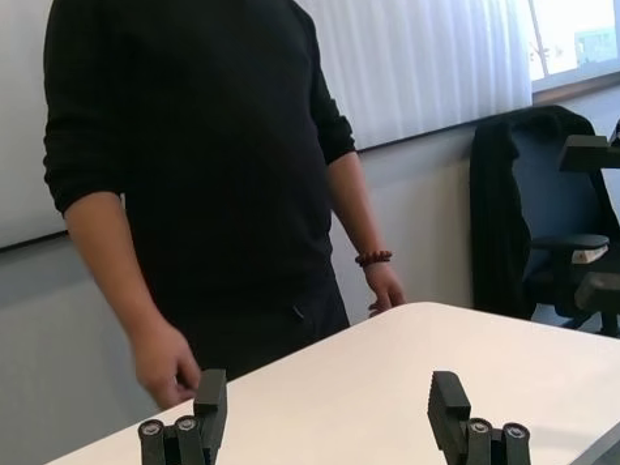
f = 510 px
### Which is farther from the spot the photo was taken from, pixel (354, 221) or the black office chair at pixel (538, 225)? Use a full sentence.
Seen from the camera, of pixel (354, 221) and the black office chair at pixel (538, 225) the further one is the black office chair at pixel (538, 225).

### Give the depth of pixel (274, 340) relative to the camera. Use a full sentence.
The picture puts pixel (274, 340) at a depth of 34.9 in.

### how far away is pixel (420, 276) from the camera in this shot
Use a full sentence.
From the viewpoint of this photo, pixel (420, 276) is 71.3 in away.

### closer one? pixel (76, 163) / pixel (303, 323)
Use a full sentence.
Between pixel (76, 163) and pixel (303, 323), the one that comes first in depth is pixel (76, 163).

